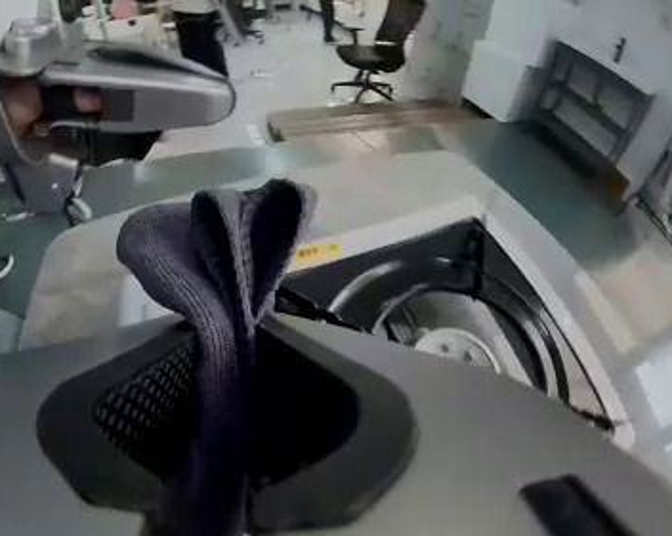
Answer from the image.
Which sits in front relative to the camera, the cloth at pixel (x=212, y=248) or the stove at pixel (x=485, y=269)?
cloth
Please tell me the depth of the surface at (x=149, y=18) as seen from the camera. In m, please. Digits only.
1.6
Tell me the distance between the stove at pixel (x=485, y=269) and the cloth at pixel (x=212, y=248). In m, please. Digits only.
0.2
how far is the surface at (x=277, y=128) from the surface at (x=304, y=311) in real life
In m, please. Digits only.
1.9
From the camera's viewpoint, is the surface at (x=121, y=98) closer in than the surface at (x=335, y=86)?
yes
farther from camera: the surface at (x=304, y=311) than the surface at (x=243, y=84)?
no
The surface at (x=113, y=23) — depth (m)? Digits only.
1.4
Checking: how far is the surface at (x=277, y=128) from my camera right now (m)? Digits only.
1.8
